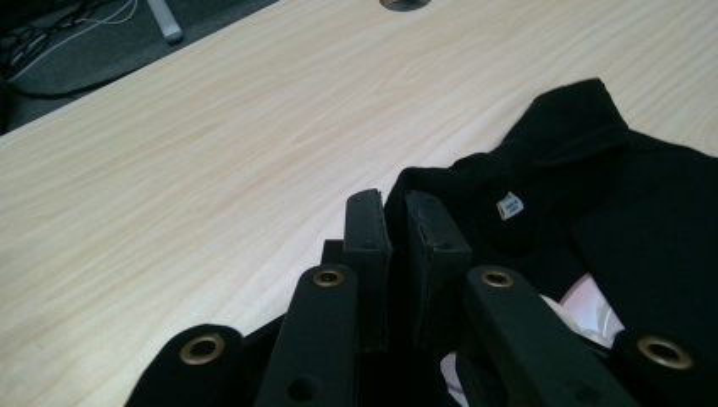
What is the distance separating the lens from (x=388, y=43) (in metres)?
0.31

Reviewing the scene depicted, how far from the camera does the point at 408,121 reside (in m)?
0.26

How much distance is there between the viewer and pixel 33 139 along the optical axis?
29.8 centimetres

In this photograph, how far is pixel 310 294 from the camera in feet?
0.23

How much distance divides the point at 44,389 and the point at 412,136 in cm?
25.4

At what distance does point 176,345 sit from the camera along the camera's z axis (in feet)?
0.20

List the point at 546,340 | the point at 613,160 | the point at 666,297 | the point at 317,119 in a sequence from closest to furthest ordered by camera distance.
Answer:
the point at 546,340 < the point at 666,297 < the point at 613,160 < the point at 317,119

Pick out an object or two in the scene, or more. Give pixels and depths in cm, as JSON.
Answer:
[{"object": "small white neck label", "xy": [510, 204], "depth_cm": 20.2}, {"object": "black cloth", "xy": [612, 194], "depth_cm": 20.7}]

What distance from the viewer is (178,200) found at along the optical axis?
0.25 metres

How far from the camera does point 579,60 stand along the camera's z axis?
27.4 cm

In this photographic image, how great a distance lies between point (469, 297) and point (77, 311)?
0.778 ft

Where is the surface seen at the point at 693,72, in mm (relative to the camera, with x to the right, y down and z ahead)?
(232, -92, 254)

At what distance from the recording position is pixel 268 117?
0.913ft

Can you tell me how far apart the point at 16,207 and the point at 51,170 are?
0.113 ft

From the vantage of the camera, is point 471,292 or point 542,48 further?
point 542,48

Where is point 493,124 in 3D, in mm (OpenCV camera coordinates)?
(91, -54, 249)

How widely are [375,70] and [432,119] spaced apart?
7.0cm
